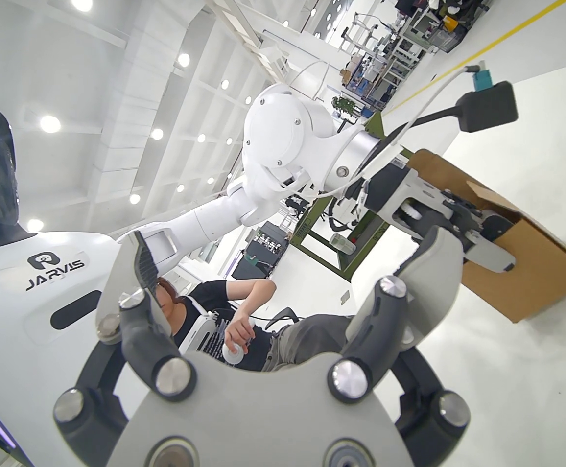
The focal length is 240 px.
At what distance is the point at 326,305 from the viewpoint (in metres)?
2.526

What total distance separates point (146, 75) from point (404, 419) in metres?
4.770

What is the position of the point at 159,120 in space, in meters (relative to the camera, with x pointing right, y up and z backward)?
(-2.410, 2.154, -4.202)

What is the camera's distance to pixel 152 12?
294.9 centimetres

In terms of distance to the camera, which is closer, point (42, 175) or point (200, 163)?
point (42, 175)

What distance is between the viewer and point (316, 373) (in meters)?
0.062

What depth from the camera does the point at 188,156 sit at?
5252 millimetres

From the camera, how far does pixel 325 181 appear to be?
0.243 m

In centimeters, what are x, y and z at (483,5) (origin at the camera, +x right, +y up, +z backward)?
(280.9, 313.1, -280.5)

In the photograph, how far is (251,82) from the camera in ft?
19.643

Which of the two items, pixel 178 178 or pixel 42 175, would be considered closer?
pixel 42 175

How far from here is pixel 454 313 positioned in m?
0.331

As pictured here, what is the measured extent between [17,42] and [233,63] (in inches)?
156.63

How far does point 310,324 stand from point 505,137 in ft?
2.148

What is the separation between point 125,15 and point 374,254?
446.9 cm

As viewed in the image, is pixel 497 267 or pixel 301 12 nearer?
pixel 497 267

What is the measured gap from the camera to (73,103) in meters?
2.858
